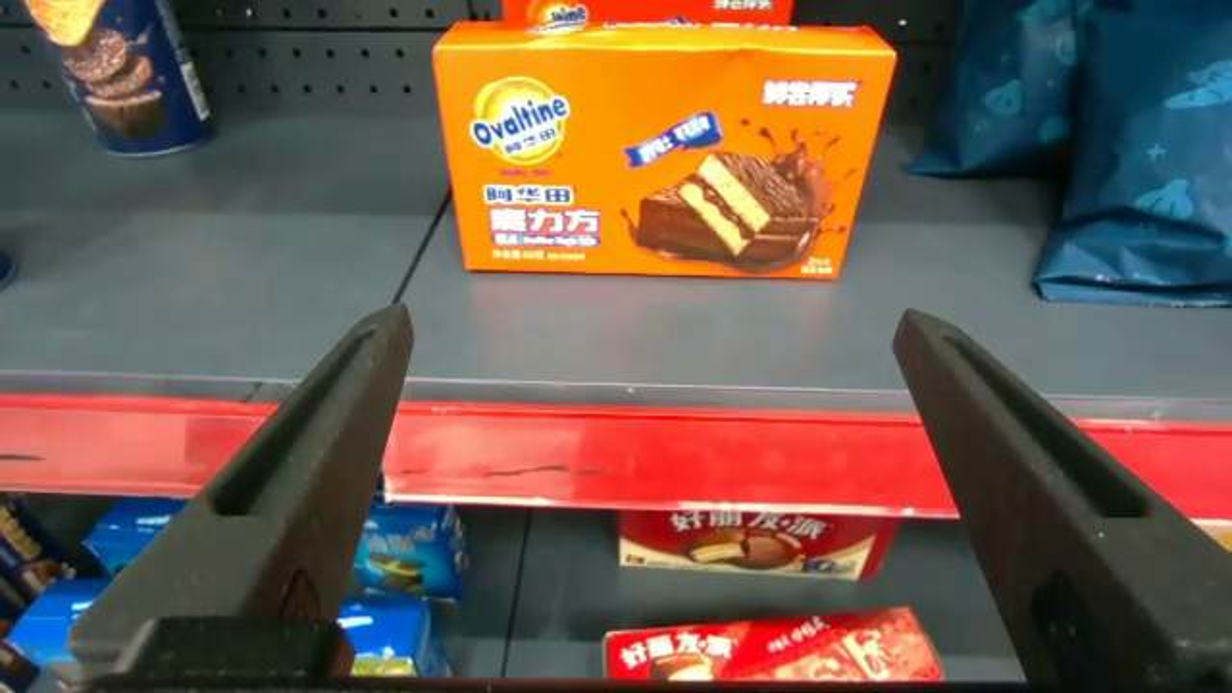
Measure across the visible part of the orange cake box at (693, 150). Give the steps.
True span ≈ 18.8 cm
Edges: (448, 147), (871, 153)
Span in pixels = √((871 - 448)² + (153 - 147)²) = 423 px
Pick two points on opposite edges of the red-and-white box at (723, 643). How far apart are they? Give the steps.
True span ≈ 25.9 cm
Edges: (605, 643), (930, 643)
Span in pixels = 930 - 605 = 325 px
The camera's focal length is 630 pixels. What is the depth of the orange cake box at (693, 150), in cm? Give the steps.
Distance from the camera = focal length · true span / span in pixels = 630 · 18.8 / 423 = 28.0 cm
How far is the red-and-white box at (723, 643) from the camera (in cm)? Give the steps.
Distance from the camera = focal length · true span / span in pixels = 630 · 25.9 / 325 = 50.2 cm
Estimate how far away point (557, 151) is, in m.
0.283
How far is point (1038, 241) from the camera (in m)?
0.344
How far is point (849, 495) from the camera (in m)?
0.255
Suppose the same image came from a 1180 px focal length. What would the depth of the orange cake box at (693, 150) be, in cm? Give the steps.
Distance from the camera = focal length · true span / span in pixels = 1180 · 18.8 / 423 = 52.4 cm
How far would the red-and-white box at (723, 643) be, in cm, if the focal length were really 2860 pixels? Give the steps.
Distance from the camera = focal length · true span / span in pixels = 2860 · 25.9 / 325 = 227.9 cm
